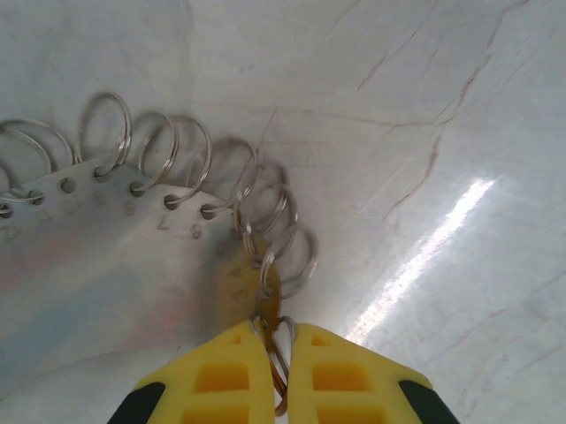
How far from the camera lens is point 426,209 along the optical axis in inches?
4.22

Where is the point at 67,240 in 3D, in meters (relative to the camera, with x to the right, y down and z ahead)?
(-0.061, 0.008, 0.100)

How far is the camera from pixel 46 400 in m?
0.108

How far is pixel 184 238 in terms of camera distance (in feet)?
0.336

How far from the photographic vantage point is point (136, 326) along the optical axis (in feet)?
0.351

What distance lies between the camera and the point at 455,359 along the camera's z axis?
0.380ft

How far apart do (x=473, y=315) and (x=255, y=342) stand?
7.8 cm

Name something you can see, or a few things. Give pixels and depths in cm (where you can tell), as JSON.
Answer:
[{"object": "keyring", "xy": [269, 223]}, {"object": "flat grey plate", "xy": [88, 256], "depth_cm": 10.2}]

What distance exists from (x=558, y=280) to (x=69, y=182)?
0.155 meters

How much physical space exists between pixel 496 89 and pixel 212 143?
0.086m

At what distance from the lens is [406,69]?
10.0cm

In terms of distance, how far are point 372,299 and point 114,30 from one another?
10.9 centimetres

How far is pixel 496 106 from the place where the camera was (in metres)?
0.103

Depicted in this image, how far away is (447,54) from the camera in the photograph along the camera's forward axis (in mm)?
100

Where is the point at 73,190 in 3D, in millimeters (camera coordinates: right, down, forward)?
(-58, -6, 97)
